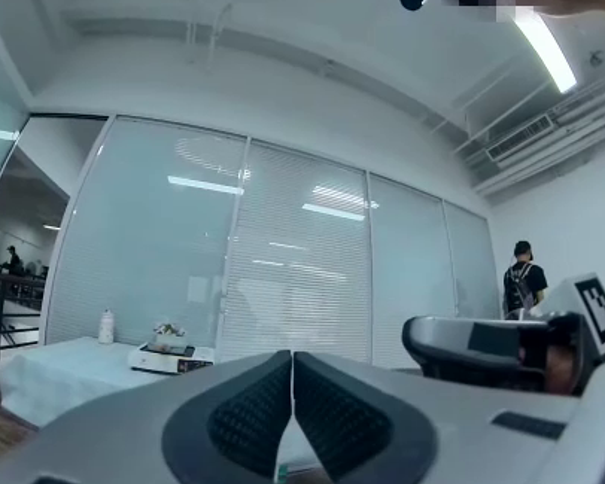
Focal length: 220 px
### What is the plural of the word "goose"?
Geese

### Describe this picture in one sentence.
A gripper's dark, textured fingers point into a bright room with glass partition walls and blinds, a covered table holding a white bottle and a small appliance, and a person in black standing at the right.

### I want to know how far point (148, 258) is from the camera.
121 cm

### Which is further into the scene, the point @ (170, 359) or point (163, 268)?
point (163, 268)

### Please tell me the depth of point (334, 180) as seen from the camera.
188 cm

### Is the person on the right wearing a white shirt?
No, the person's shirt is black.

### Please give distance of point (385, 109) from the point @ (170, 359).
318 cm

